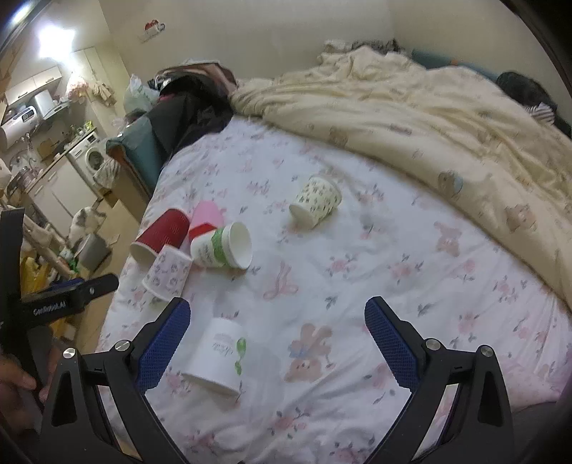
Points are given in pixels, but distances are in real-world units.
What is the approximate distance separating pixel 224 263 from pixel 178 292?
8.8 cm

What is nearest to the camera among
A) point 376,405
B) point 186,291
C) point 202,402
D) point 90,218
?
point 376,405

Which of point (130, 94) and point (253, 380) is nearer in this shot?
point (253, 380)

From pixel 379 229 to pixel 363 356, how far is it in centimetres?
20.0

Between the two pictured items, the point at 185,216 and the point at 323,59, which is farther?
the point at 323,59

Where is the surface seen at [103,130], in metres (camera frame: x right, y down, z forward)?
(-2.317, -1.431, 1.988)

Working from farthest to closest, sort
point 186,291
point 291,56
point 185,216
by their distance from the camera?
point 291,56, point 185,216, point 186,291

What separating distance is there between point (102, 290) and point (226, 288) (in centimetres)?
20.1

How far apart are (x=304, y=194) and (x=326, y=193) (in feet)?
0.119

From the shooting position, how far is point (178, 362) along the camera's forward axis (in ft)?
0.836

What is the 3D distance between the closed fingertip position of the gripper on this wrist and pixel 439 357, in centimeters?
9.5

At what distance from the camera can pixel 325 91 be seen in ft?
2.132

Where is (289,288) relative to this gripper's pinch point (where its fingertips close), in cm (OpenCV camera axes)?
(1.6, 3.5, 17.6)

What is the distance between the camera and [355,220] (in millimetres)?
358

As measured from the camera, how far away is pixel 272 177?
1.632 ft

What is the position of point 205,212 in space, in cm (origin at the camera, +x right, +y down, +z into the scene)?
(-12.9, -4.6, 38.1)

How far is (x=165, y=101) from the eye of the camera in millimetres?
716

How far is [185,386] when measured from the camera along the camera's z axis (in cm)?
22.9

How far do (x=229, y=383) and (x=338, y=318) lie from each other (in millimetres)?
153

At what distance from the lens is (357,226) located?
350 millimetres

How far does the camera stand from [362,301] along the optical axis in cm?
26.7

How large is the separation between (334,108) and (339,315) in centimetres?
50.8

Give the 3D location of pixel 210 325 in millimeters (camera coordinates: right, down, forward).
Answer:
(-80, 105, 240)

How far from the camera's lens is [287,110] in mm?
598

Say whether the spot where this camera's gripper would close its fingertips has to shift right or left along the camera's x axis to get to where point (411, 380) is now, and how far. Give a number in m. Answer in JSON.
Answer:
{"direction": "right", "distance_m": 0.049}

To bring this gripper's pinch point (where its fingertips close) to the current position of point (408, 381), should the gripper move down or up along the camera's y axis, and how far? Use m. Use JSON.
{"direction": "down", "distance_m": 0.019}

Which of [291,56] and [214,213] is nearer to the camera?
[214,213]
